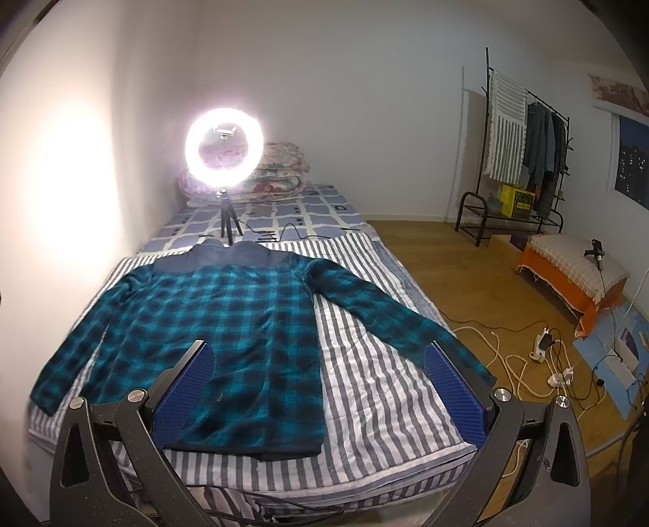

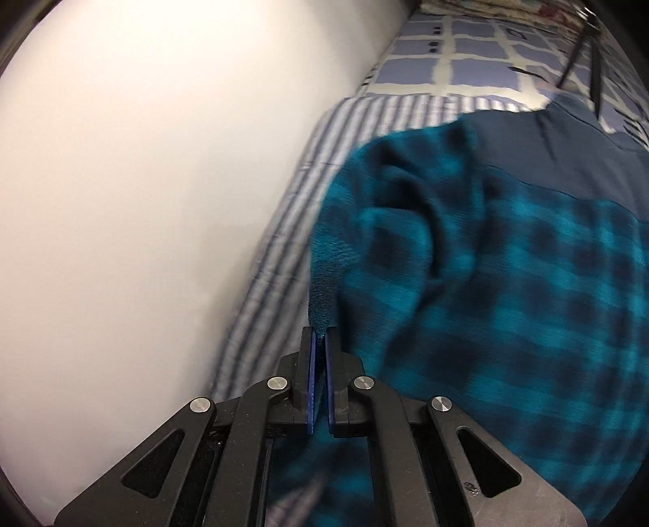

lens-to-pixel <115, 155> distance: 16.8 cm
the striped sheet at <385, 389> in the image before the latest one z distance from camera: 38.7 cm
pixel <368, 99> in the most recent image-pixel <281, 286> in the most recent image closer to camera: pixel <281, 286> in the most recent image
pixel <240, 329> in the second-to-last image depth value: 51.4 cm
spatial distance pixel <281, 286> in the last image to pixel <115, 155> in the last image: 24.7 cm
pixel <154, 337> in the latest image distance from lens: 26.2 cm
